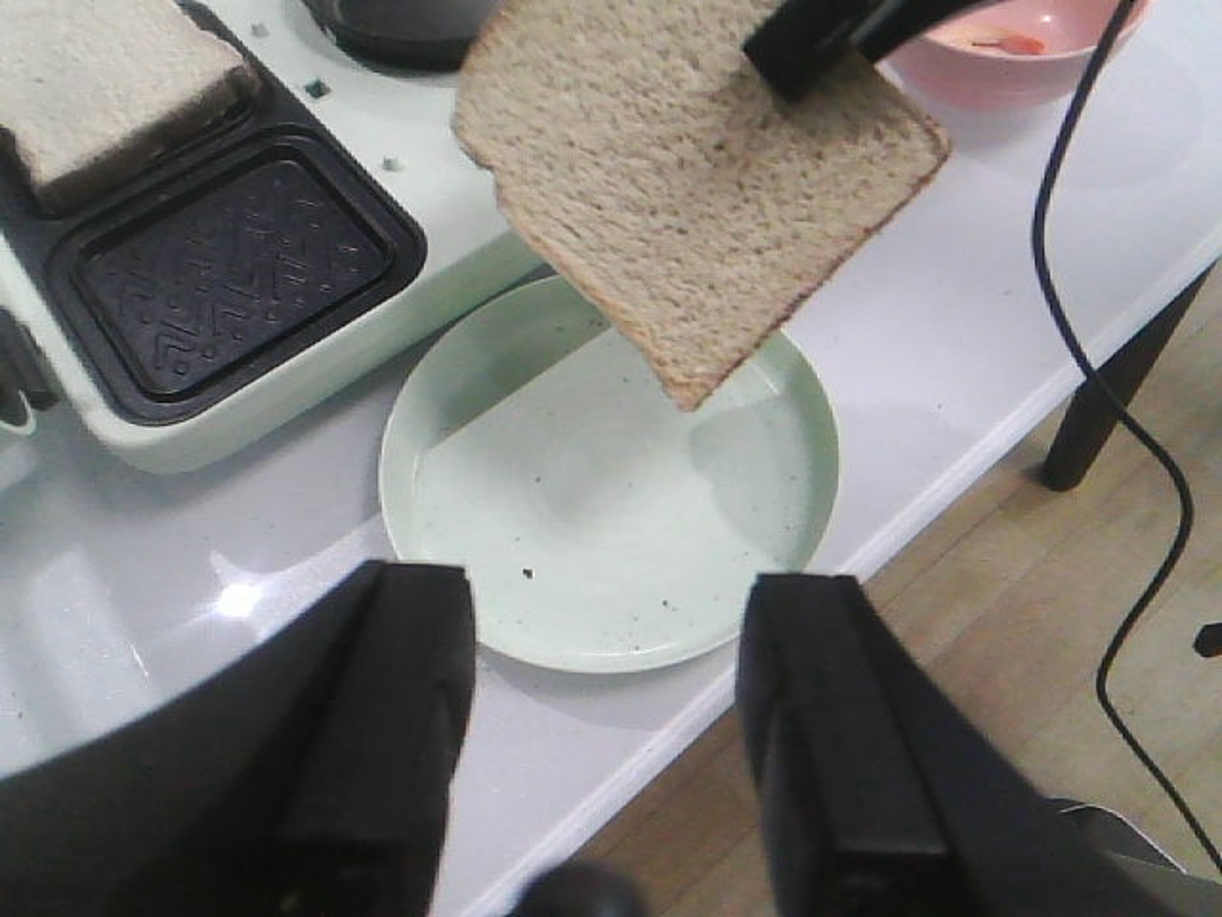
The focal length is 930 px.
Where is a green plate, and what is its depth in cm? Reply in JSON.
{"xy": [613, 520], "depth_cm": 37.6}
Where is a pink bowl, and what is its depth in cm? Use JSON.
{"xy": [948, 65], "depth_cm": 44.6}
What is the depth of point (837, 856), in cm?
7.3
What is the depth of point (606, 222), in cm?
28.4
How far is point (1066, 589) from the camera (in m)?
1.143
